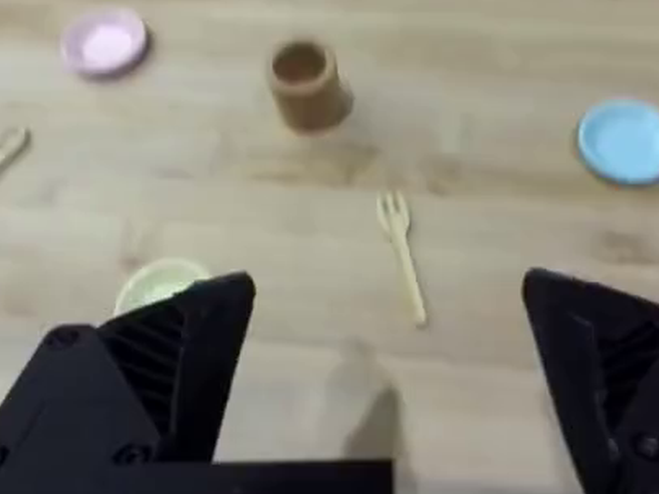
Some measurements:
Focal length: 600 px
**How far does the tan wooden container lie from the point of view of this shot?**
0.470 m

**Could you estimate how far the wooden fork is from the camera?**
0.457 m

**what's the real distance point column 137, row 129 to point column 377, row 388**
0.313 m

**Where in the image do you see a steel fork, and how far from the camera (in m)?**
I don't see a steel fork.

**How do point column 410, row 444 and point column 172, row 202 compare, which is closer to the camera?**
point column 410, row 444

